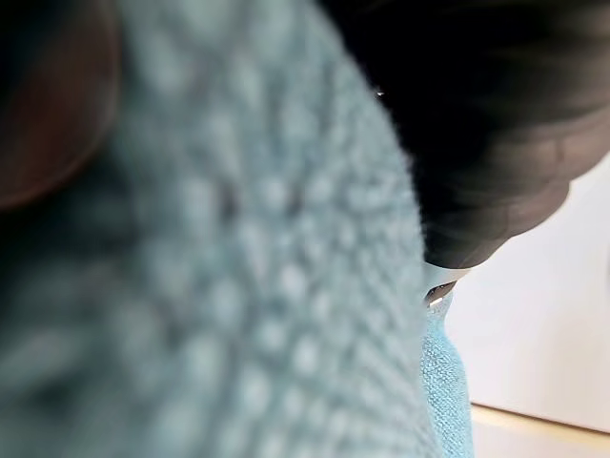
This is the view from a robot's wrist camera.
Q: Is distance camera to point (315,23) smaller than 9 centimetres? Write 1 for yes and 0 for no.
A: 1
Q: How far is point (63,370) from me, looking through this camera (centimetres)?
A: ~3.0 centimetres.
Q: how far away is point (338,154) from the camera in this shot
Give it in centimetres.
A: ~10.5 centimetres.
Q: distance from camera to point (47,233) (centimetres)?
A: ~3.3 centimetres.
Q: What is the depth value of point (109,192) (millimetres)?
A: ~72 millimetres.
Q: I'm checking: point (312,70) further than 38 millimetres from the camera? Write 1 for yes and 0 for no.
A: 1
